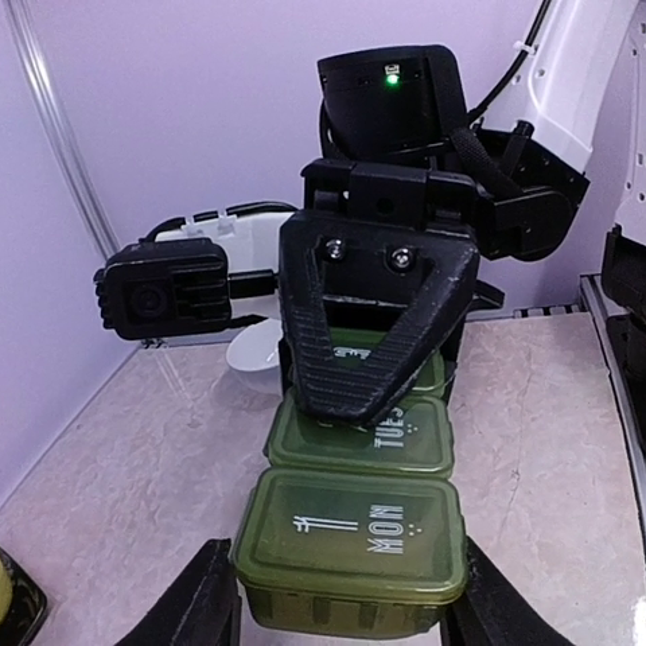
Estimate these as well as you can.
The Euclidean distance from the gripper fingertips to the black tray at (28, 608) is 17 inches.
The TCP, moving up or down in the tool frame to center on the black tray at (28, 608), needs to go 12 inches down.
